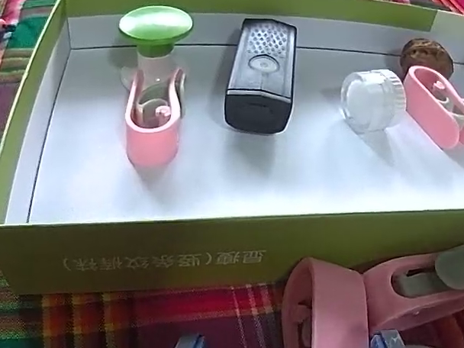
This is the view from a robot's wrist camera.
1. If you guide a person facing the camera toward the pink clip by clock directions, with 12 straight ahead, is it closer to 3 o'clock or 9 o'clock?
9 o'clock
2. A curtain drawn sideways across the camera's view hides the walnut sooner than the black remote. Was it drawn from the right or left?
Right
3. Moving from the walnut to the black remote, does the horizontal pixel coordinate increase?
No
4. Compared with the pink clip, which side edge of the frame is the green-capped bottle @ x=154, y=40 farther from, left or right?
Right
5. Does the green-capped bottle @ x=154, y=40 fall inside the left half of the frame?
Yes
